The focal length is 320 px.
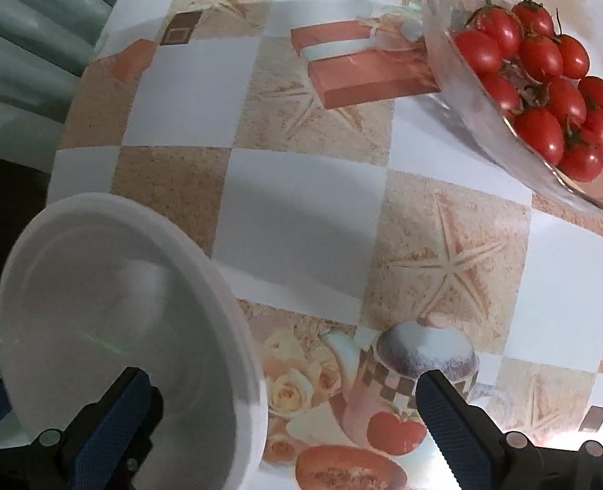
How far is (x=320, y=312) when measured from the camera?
0.536ft

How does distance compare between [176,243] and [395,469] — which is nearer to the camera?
[176,243]

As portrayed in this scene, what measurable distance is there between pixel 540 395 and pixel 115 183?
30.8cm

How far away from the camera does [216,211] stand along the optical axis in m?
0.176

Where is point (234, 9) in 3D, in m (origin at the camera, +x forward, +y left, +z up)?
(0.180, 0.044, 0.172)

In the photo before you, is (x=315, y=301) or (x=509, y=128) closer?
(x=509, y=128)

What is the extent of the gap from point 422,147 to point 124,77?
217mm

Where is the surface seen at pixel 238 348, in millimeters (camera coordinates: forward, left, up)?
(97, 20, -33)

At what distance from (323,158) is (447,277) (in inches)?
3.54

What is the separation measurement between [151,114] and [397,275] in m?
0.185

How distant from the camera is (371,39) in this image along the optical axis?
0.163 metres

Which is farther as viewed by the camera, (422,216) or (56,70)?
(56,70)

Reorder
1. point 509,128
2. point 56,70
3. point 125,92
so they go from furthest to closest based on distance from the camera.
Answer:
point 56,70 → point 125,92 → point 509,128

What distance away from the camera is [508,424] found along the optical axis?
5.51 inches

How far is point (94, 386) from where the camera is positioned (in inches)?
6.28

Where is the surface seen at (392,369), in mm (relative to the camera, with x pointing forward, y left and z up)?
(155, -49, -65)

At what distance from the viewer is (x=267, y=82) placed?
0.173m

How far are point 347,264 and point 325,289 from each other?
1.7 centimetres

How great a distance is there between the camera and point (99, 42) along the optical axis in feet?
0.675

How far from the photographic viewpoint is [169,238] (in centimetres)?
10.2

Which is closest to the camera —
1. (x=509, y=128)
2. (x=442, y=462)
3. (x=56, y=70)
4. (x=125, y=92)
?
(x=509, y=128)

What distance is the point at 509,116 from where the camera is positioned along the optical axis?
0.411 feet

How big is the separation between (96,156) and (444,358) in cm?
26.4
